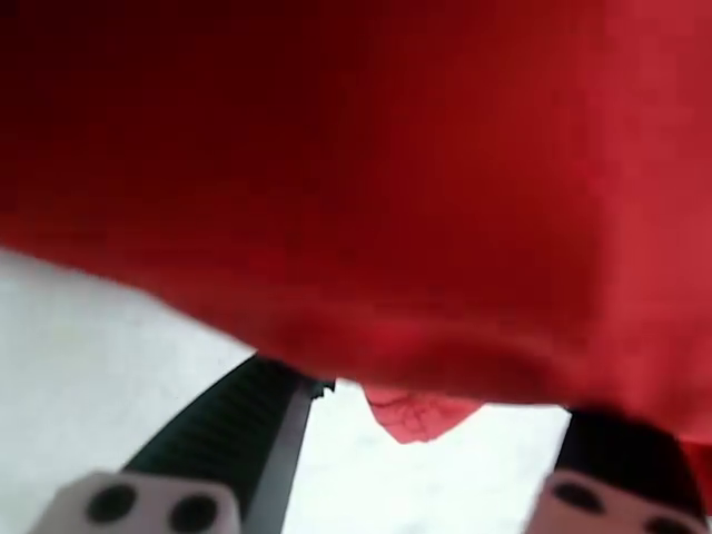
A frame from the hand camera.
Input: depth from camera for the spot at (90,338)
[cm] Digits only.
Output: 11.7
Input: Work out how far the spot at (49,324) is from the camera's viewpoint. [cm] Digits only.
Output: 11.6
Input: Compare the spot at (92,348) with the spot at (115,483): which one is closer to the camera?
Output: spot at (115,483)
Input: How far back from the lens is the spot at (134,432)? [cm] Digits only.
Output: 13.3
